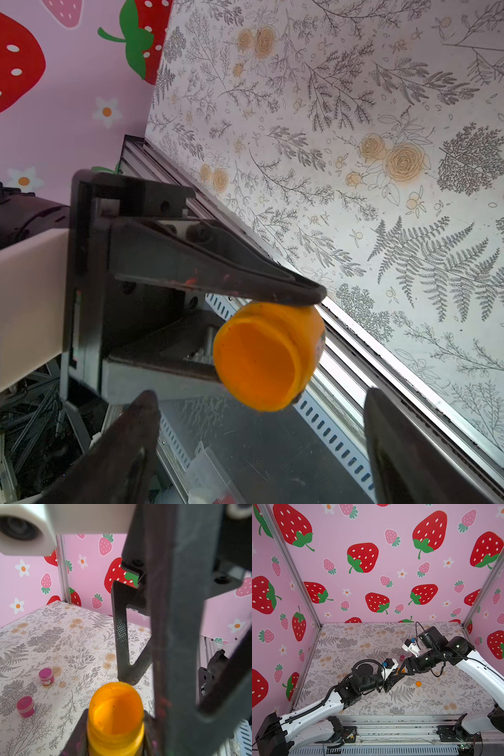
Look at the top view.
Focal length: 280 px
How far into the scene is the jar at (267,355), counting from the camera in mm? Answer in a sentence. Measured from the camera, the jar at (267,355) is 91 mm away.
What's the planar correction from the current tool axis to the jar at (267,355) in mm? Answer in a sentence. Before approaching the jar at (267,355), the arm must first move 2 mm to the right and 18 mm up.
